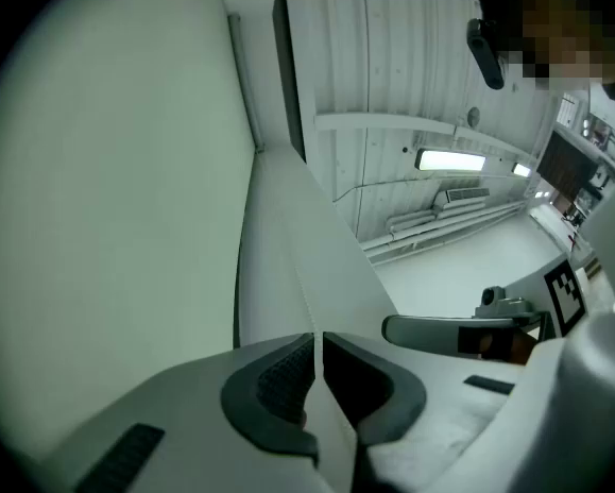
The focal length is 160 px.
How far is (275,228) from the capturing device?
1.217 feet

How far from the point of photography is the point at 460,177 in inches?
72.30

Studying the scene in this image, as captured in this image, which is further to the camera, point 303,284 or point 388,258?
point 388,258

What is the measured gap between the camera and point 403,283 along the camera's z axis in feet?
6.922

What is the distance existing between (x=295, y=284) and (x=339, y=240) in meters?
0.123

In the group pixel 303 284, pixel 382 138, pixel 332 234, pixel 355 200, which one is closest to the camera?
pixel 303 284

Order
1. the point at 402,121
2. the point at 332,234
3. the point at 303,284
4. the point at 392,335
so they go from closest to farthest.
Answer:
the point at 392,335 < the point at 303,284 < the point at 332,234 < the point at 402,121

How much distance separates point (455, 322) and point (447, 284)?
2.863m

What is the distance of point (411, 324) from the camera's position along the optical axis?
103mm

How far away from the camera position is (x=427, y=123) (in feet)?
3.442

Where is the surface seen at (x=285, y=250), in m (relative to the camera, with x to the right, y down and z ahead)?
(-0.045, 0.007, 0.322)

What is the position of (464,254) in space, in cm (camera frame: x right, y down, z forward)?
(280.6, 10.4, 213.0)

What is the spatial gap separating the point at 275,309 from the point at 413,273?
2558 millimetres

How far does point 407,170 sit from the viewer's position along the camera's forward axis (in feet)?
5.529

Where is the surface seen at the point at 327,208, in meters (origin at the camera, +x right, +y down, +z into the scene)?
(0.049, -0.094, 0.393)

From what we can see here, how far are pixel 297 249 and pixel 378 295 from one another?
173 millimetres

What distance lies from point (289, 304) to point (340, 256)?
12.4 centimetres

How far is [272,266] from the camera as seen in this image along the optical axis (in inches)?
11.79

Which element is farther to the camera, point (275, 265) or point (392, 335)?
point (275, 265)

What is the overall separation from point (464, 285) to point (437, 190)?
1.611m

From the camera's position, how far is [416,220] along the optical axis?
6.777ft

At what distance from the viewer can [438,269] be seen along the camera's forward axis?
2106 millimetres

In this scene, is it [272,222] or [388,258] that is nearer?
[272,222]
